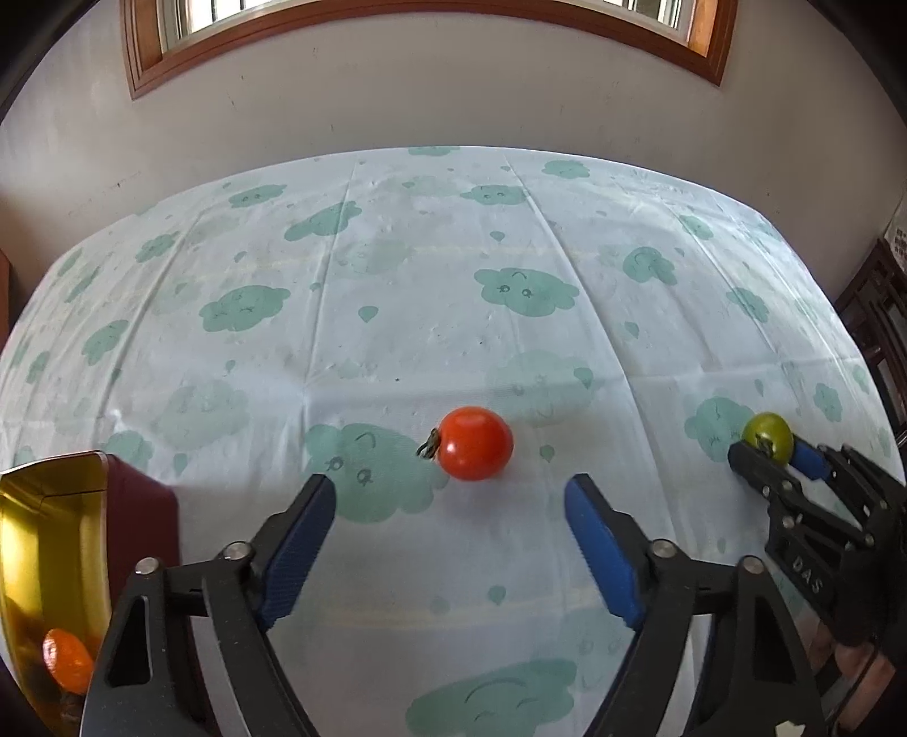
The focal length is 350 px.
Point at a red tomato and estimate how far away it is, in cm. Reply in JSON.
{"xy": [477, 441], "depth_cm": 13.1}
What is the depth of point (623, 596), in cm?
6.5
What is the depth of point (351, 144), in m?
0.667
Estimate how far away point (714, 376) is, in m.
0.184
